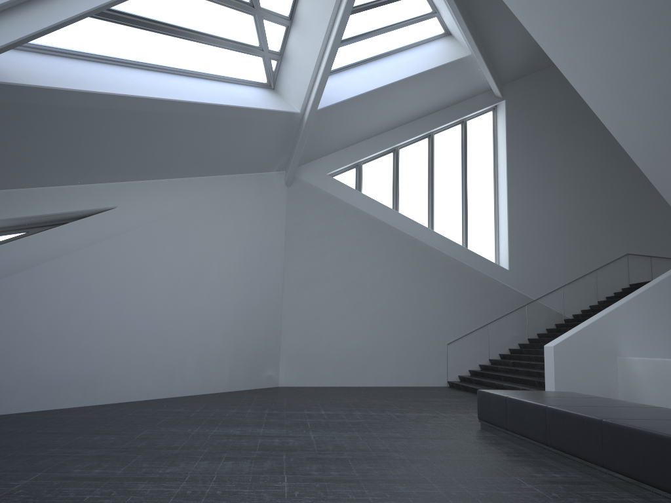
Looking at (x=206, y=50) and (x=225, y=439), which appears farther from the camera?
(x=206, y=50)

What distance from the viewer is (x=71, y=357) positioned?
9901 millimetres

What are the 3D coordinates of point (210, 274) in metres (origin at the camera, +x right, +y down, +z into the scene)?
(-2.87, 0.52, 13.29)

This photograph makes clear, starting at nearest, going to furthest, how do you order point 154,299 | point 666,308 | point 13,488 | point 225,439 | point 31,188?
point 13,488 < point 225,439 < point 31,188 < point 154,299 < point 666,308

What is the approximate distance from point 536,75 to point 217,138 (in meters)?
13.0

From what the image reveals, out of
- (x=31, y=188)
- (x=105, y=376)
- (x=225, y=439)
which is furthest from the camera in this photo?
(x=105, y=376)

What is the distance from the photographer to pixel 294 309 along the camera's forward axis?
1613cm

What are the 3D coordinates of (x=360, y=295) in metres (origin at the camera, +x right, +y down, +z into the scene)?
(0.73, 1.27, 16.91)

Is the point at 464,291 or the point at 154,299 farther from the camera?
the point at 464,291

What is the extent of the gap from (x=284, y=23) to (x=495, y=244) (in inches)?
406

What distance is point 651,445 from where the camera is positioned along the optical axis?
469cm

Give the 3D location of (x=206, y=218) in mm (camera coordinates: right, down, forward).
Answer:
(-2943, -756, 13282)

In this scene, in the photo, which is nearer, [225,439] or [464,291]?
[225,439]

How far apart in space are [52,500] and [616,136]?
42.1ft

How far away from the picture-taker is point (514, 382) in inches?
569

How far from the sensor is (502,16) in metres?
16.7

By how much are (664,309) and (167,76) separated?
11.7m

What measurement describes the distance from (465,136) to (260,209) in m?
8.20

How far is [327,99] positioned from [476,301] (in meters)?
7.83

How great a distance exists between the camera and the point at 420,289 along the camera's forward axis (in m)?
17.6

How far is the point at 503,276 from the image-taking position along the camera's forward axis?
18.8 metres

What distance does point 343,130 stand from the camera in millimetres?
16596

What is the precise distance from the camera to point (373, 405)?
11.5 m
